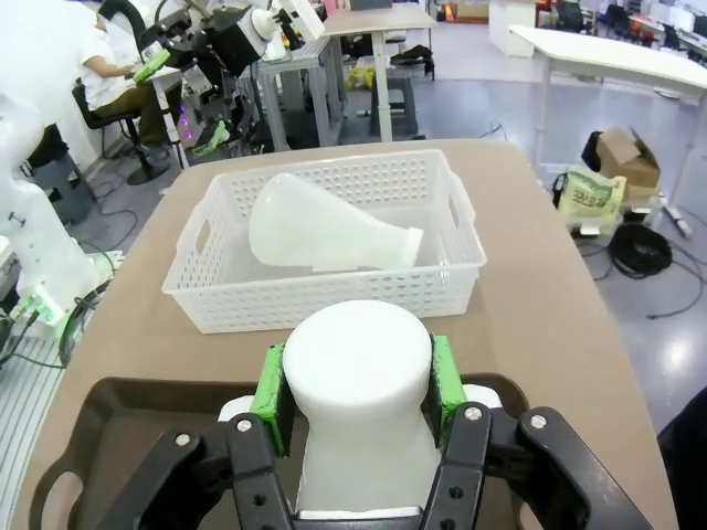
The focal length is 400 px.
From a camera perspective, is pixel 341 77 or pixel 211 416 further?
pixel 341 77

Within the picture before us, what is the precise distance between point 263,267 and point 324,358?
1.104ft

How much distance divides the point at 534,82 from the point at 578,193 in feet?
9.06

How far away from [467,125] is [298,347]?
9.787 ft

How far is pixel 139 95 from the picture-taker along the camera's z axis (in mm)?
2145

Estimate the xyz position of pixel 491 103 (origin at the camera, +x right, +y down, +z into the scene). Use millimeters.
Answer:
(1166, -1451, 3072)

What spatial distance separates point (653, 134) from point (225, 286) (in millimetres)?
3615

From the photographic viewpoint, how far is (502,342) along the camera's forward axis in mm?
341

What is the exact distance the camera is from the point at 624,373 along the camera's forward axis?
0.970 ft

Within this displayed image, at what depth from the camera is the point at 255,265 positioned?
458 millimetres

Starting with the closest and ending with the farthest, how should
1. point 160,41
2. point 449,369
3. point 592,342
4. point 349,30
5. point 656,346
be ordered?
point 449,369
point 160,41
point 592,342
point 656,346
point 349,30

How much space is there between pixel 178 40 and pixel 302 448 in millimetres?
368

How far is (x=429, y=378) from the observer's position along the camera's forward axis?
0.13 m

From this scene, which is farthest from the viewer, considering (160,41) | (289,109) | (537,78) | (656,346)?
(537,78)

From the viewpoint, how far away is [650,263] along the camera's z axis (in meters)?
1.50

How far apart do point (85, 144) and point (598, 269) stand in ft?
12.51

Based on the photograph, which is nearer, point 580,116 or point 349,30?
point 349,30

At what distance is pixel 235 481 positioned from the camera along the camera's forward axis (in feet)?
0.27

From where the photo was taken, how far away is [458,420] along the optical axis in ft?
0.33

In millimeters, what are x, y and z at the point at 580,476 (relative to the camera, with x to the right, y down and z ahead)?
(52, 47, 74)

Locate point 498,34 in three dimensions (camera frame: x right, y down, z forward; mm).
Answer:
(1822, -3012, 4197)

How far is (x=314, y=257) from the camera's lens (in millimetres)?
396

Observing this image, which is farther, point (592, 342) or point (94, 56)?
point (94, 56)
